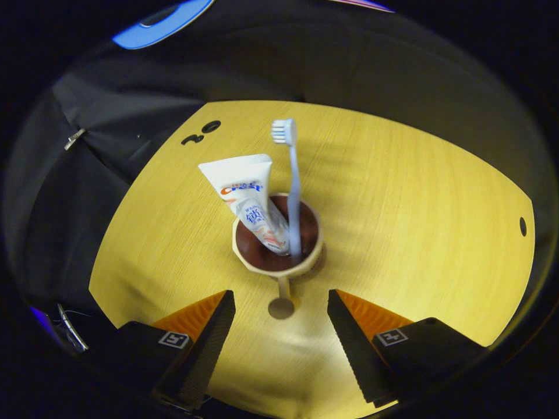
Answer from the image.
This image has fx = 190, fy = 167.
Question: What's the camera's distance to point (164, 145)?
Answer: 41.6 centimeters.

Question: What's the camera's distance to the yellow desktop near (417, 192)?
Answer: 23.6 centimeters.

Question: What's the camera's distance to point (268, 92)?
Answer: 36.1 centimeters.

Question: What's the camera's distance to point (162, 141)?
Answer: 56.3 centimeters.

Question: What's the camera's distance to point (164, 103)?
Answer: 39.6 centimeters.

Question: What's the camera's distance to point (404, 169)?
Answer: 25.7 centimeters.

